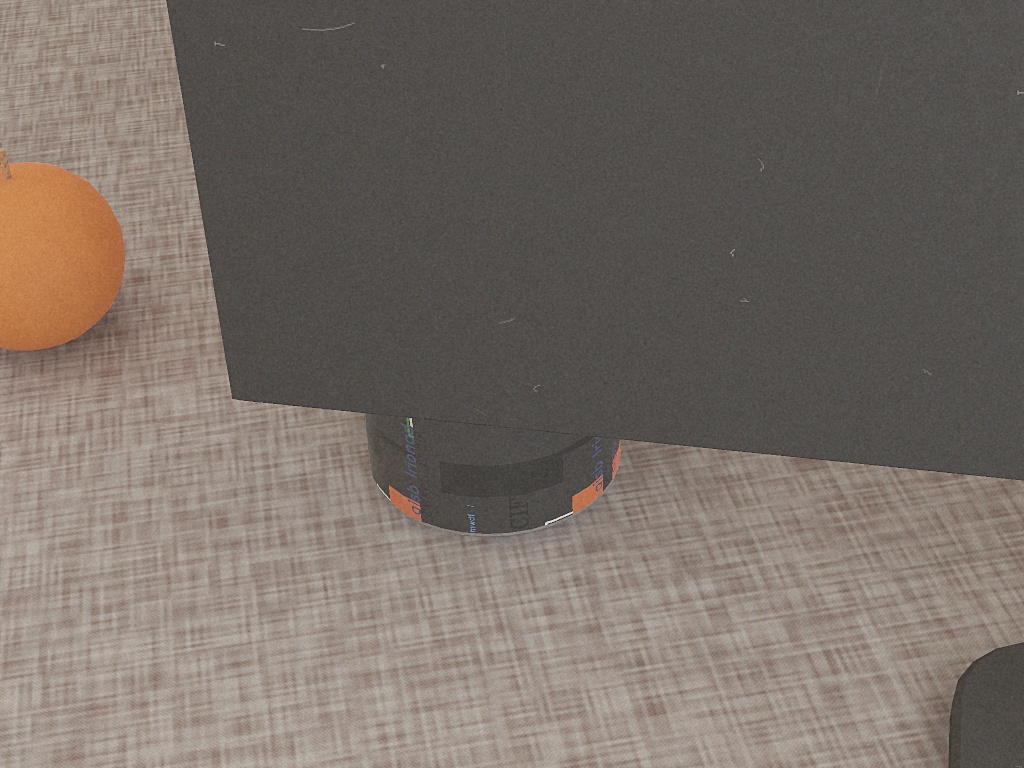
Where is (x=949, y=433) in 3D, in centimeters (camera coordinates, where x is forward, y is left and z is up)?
(30.5, -7.6, -0.9)

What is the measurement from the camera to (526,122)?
0.940 ft

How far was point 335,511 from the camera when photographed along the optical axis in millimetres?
509

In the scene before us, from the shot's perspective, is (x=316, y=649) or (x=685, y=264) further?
(x=316, y=649)

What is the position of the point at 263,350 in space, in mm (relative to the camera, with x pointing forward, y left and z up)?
(327, 46, 6)

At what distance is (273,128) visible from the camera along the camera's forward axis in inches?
11.72

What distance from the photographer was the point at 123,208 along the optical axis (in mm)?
654

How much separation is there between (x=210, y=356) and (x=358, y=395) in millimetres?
256

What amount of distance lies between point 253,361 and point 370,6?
3.09 inches

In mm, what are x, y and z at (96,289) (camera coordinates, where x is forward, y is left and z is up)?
(561, 132, 30)

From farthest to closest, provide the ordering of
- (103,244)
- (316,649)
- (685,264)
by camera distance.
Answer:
(103,244)
(316,649)
(685,264)

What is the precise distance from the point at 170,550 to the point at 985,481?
9.23 inches

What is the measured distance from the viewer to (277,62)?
0.951ft

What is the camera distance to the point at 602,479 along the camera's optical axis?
50.0cm

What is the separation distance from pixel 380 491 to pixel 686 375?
0.212m

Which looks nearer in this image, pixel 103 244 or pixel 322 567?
pixel 322 567

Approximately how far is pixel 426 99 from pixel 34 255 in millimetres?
289

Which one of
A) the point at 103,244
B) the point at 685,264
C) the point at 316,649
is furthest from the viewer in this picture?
the point at 103,244

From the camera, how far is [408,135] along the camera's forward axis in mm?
293

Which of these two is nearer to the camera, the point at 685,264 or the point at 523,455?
the point at 685,264

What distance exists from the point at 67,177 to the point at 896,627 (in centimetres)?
29.4

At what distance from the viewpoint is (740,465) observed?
518mm

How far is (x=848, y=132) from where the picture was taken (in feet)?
0.904
